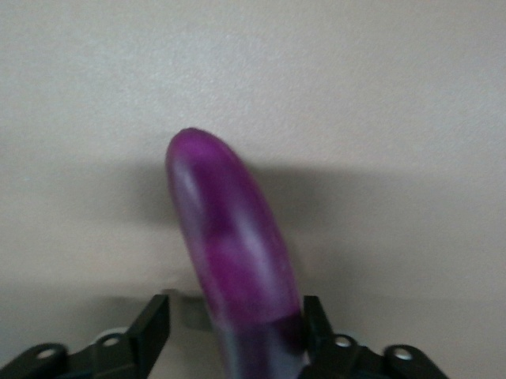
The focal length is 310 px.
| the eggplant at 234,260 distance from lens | 12.2 cm. |
